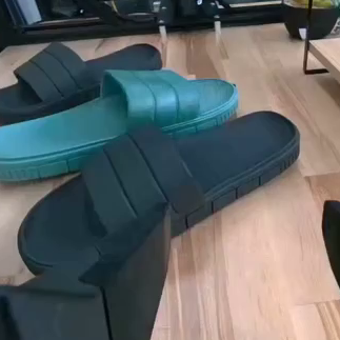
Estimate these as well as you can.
**From the wrist camera, does the black slide @ column 159, row 181 show up left or right of the gripper?**
Left.

**distance from camera to the black slide @ column 159, row 181? I need it in meters.**
Around 0.234 meters.

